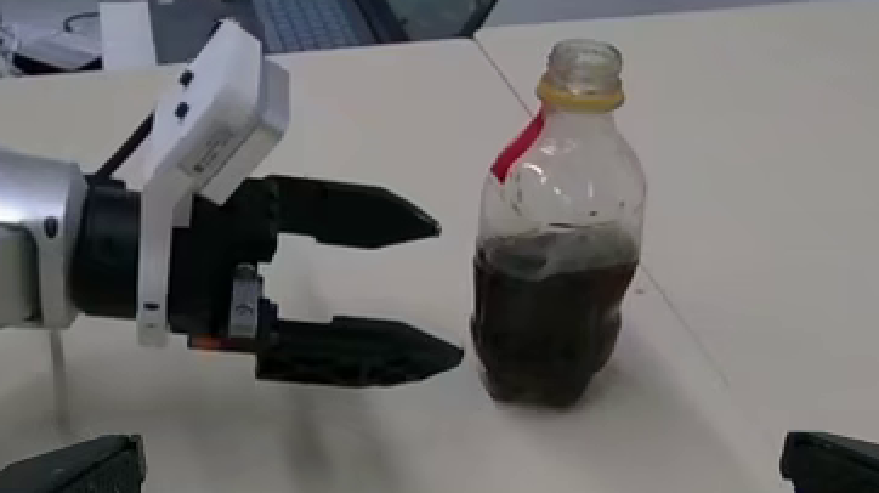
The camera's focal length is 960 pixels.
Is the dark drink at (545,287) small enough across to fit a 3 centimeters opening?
No.
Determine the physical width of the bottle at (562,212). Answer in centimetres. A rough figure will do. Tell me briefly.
The width across the bottle at (562,212) works out to 6 centimeters.
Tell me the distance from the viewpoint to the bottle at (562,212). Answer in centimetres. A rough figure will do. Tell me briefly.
The camera is separated from the bottle at (562,212) by 36 centimeters.
